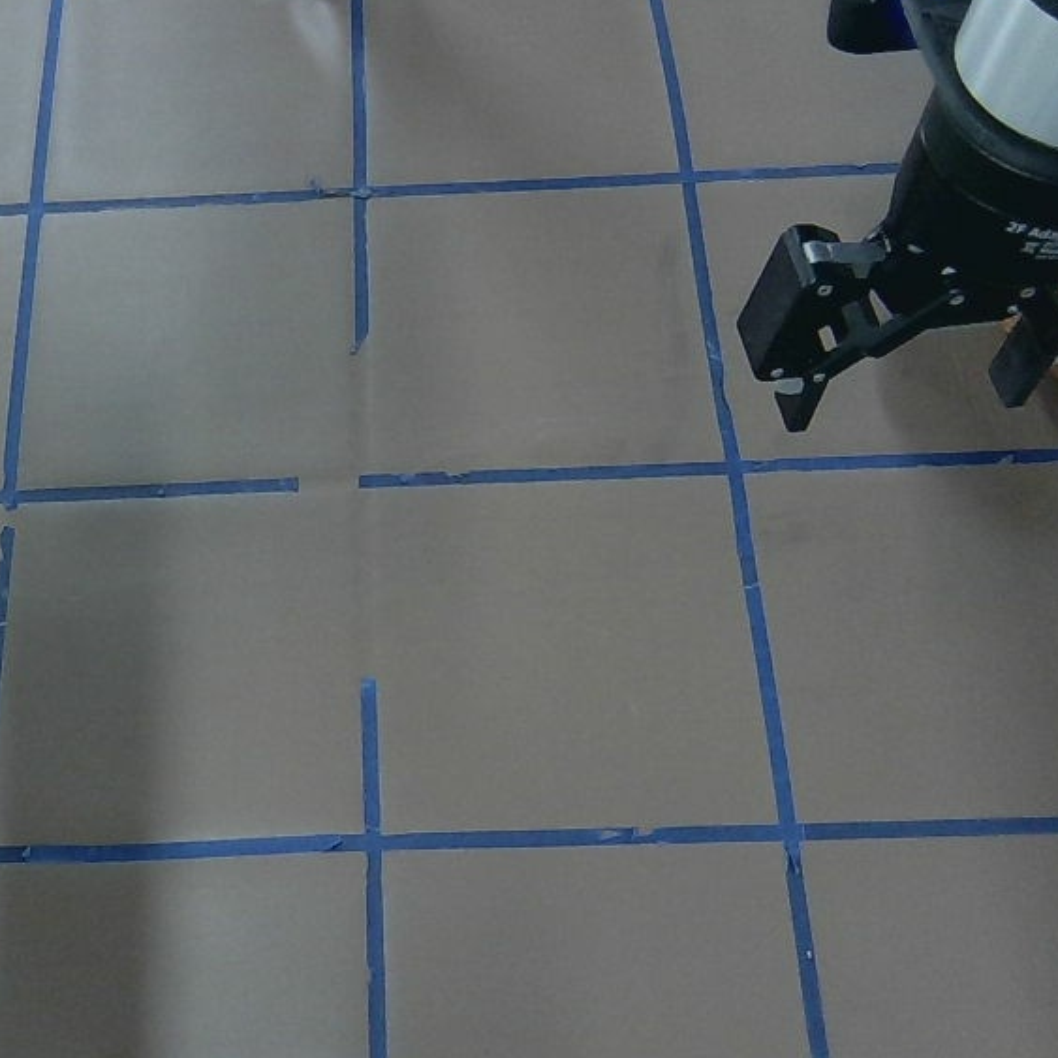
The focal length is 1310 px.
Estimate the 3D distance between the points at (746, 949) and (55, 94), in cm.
79.2
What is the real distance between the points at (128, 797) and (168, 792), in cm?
2.4
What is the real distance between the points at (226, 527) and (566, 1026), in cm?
37.0
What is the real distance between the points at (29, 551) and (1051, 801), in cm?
65.1
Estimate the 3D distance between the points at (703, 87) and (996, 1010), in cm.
66.4
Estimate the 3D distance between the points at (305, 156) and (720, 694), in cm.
49.7
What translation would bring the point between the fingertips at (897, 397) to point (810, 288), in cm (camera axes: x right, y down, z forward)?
-6.9, -3.1, -9.0
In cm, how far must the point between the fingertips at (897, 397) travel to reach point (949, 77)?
17.6
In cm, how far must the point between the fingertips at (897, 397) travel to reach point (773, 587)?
30.6
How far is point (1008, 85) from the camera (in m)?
0.380
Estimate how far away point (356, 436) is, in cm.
90.0
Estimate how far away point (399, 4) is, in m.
1.051
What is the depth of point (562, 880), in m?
0.770
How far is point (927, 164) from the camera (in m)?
0.426
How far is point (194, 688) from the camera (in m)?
0.832
